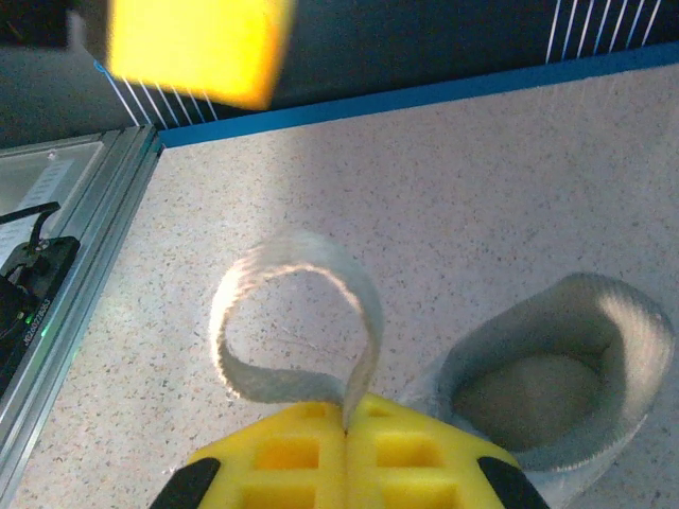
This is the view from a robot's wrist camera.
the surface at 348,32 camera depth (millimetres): 476
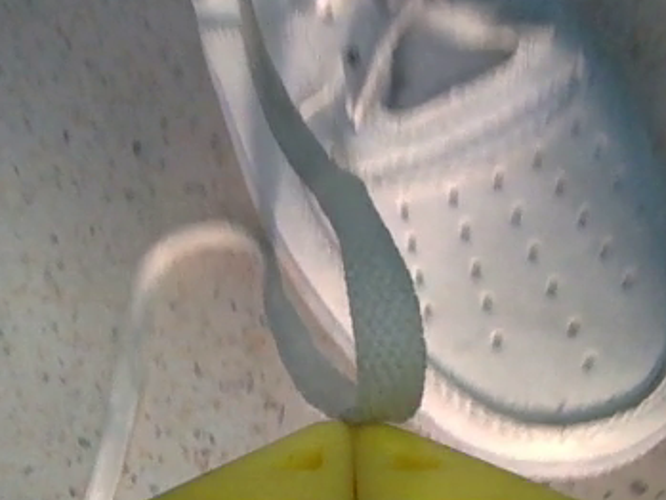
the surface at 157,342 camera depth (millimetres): 230
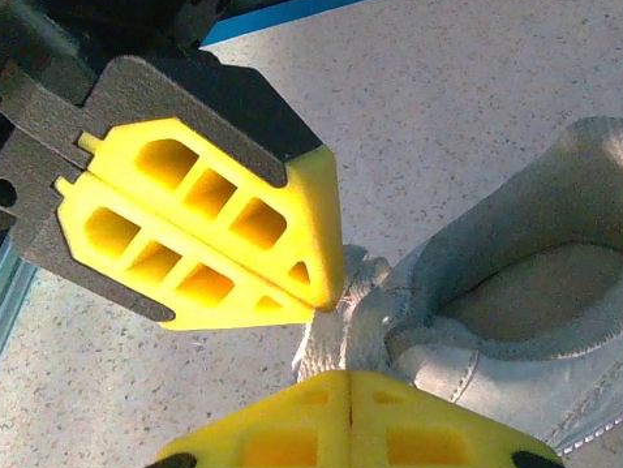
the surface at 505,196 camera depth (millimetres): 181
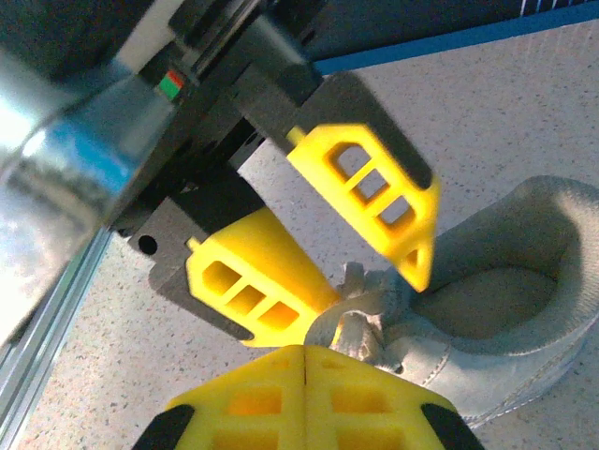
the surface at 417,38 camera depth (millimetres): 499
